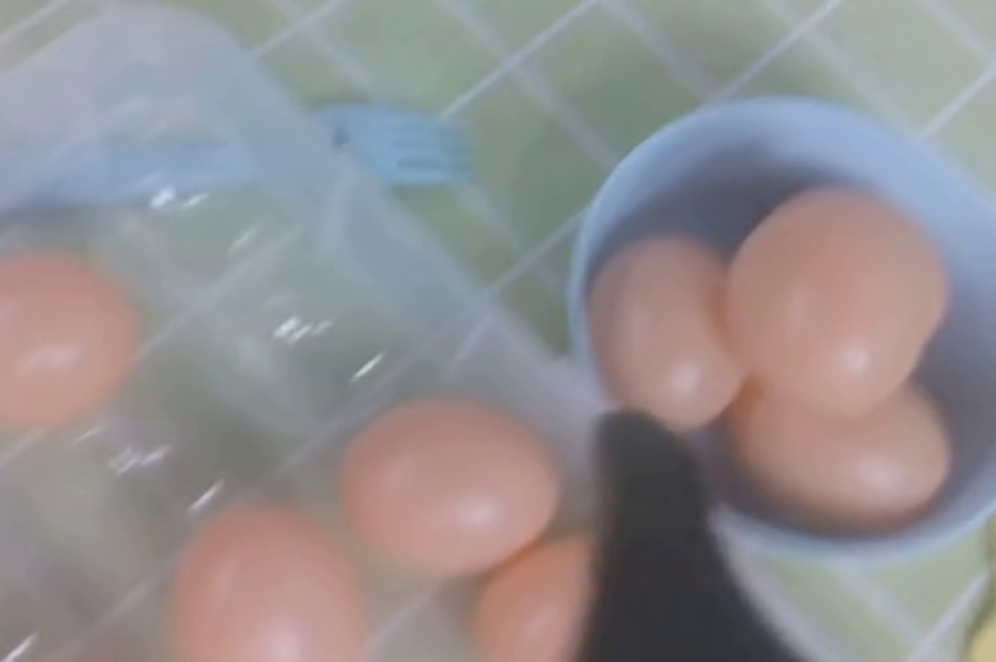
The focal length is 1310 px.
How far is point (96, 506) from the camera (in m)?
0.33
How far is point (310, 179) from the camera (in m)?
0.36
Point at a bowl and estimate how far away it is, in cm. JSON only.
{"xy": [724, 164], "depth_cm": 35.4}
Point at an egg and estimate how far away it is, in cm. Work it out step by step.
Position in the image: (447, 488)
Opposite edges: (379, 418), (513, 552)
Apparent size = √((513 − 379)² + (552 − 418)²) = 190 px
Real size ≈ 4.5 cm
Depth = focal length × real size ÷ apparent size = 1310 × 4.5 ÷ 190 = 31.0 cm
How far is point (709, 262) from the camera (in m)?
0.34
